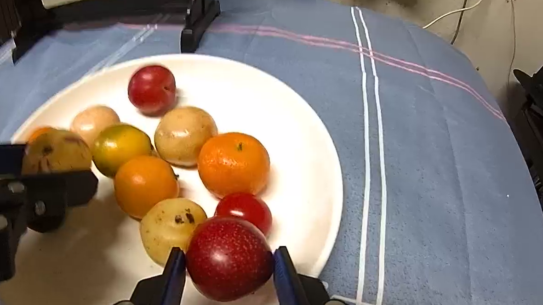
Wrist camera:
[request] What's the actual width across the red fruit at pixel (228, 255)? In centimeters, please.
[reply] 3.5 cm
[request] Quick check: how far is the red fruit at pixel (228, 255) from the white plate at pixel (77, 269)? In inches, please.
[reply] 4.4 in
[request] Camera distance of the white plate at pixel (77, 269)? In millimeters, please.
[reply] 155 mm
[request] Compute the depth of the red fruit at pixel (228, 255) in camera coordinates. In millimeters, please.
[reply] 105 mm
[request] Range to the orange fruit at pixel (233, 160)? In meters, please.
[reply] 0.162 m
